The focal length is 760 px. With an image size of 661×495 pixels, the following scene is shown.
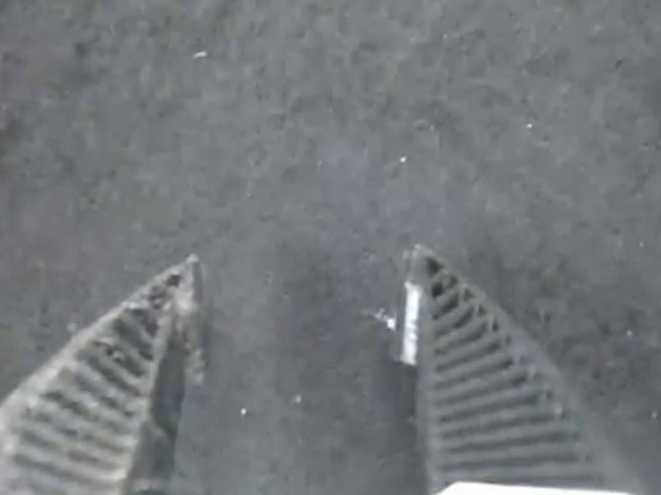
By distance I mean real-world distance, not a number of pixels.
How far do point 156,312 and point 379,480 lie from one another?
62mm

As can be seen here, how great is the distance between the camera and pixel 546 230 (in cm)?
14.9

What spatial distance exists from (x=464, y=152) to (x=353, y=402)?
52 mm

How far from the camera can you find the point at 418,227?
146 millimetres

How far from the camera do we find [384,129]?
0.143m

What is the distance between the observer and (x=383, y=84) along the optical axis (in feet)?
0.466

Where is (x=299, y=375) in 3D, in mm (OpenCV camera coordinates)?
(-6, 24, 147)

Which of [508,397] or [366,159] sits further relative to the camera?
[366,159]

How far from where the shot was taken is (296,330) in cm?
14.6

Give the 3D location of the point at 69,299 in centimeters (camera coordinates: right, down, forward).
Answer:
(-4.9, 1.0, 14.1)

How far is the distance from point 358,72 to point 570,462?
0.080 meters

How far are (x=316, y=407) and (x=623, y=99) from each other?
3.27 inches

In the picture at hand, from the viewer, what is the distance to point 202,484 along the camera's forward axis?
0.148 meters

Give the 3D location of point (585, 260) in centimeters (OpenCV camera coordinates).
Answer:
(4.9, 0.2, 15.0)

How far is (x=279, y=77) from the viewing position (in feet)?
0.460

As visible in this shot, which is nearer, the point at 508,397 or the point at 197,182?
the point at 508,397

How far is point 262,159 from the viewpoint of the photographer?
0.465 feet

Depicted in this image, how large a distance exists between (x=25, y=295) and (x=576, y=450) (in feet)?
0.324

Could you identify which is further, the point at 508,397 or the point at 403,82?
the point at 403,82

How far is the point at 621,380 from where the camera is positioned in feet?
0.502

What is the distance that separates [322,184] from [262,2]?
3.6 centimetres
